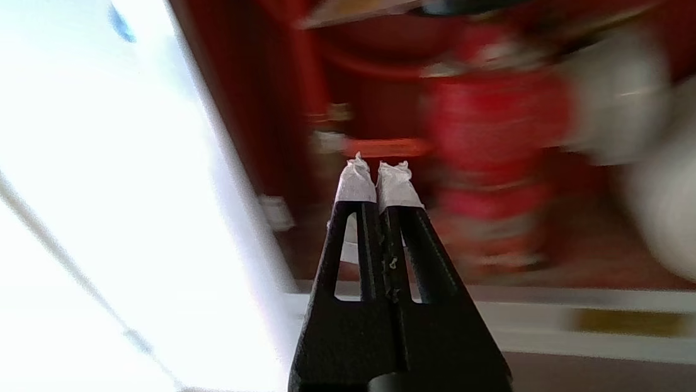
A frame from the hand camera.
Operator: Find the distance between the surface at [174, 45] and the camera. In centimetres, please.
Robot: 27.5
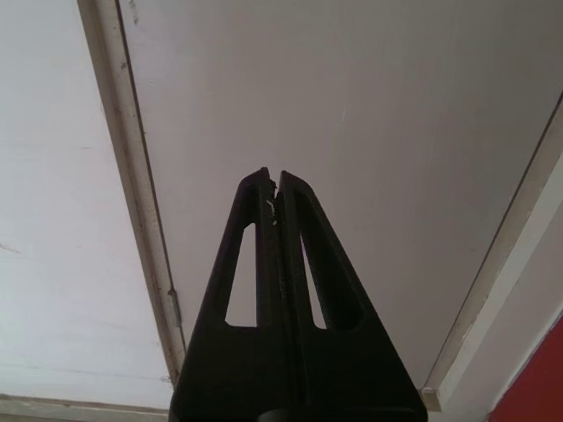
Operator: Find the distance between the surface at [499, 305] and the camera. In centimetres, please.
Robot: 77.9
